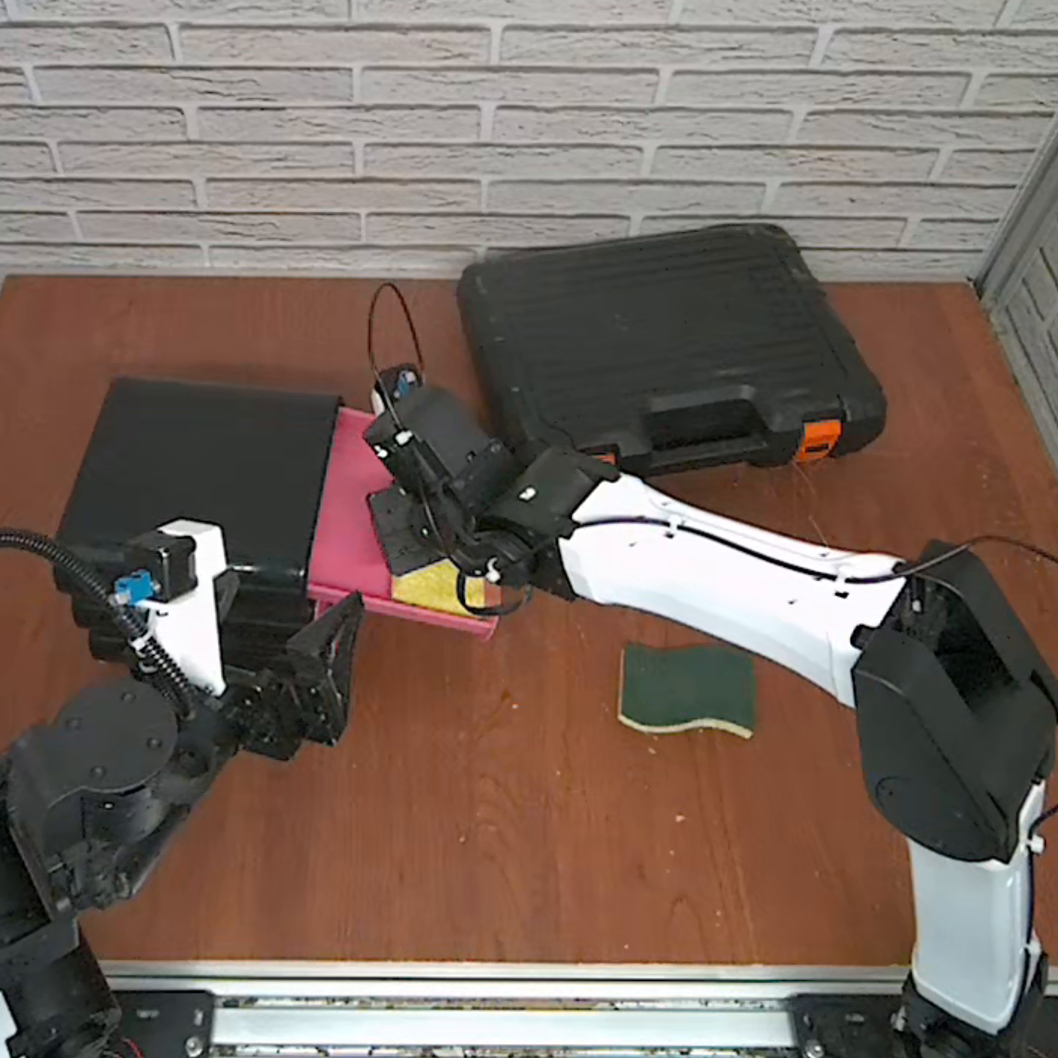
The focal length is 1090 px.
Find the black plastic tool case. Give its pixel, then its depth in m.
(694, 346), 1.076 m
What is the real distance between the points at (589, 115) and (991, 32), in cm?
38.7
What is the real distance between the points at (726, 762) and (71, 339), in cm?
78.2
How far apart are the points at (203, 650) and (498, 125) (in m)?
0.70
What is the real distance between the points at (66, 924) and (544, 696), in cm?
49.6
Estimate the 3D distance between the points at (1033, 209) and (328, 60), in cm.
76.0
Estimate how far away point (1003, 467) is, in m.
1.08
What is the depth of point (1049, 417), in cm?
118.0
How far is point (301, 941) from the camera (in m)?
0.80
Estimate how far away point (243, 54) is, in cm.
106.6
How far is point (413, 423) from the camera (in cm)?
67.5
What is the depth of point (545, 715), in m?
0.91
